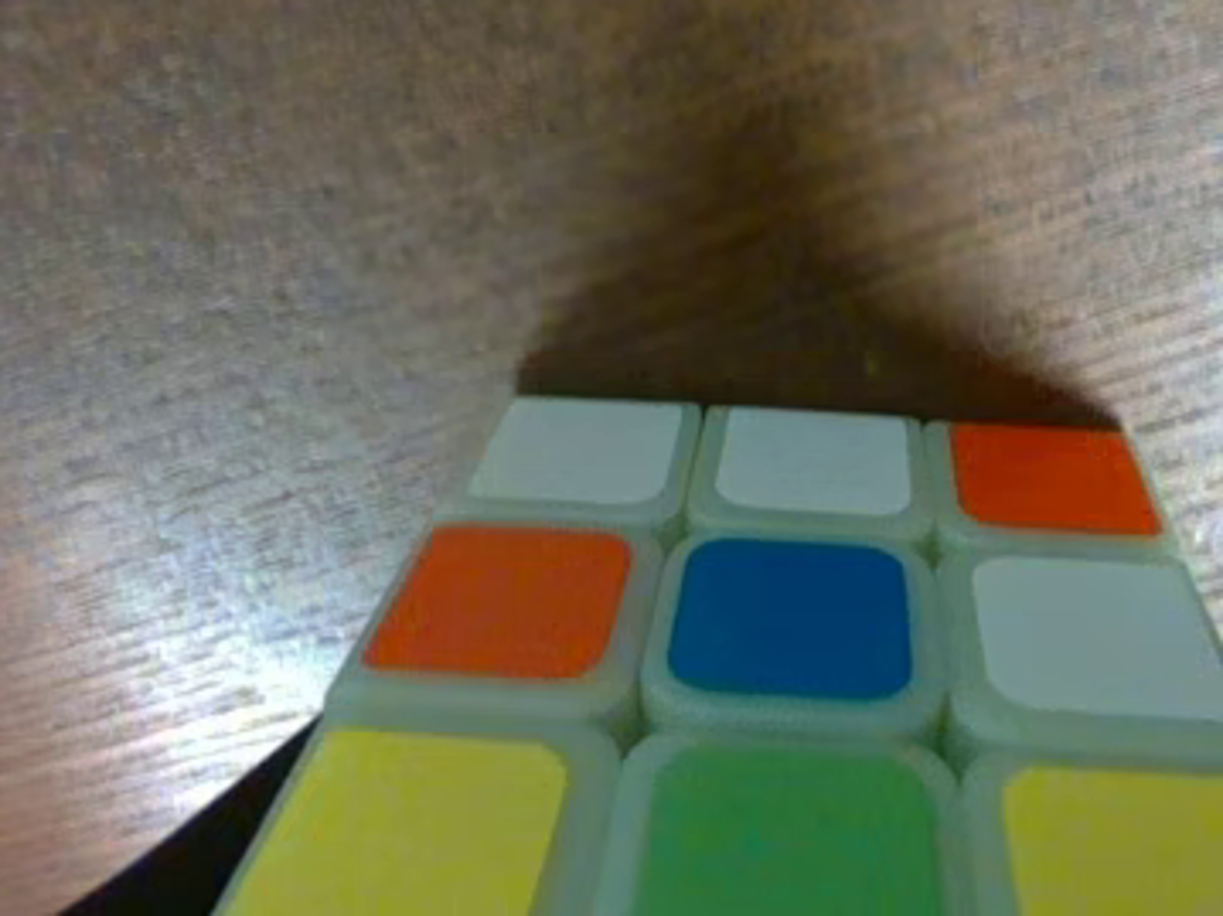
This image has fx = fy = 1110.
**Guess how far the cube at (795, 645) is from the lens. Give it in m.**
Looks like 0.070 m.

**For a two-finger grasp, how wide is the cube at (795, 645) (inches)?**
0.7 in

